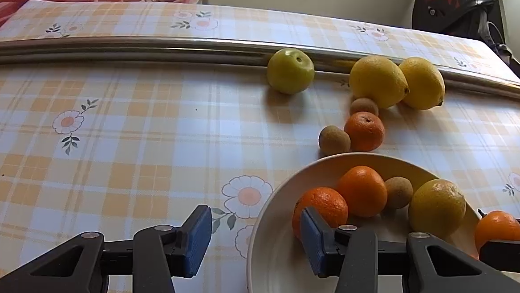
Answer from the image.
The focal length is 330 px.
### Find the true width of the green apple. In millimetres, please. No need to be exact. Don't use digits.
forty-seven millimetres

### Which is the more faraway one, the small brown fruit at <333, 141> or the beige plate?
the small brown fruit

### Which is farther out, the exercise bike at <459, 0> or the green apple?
the exercise bike

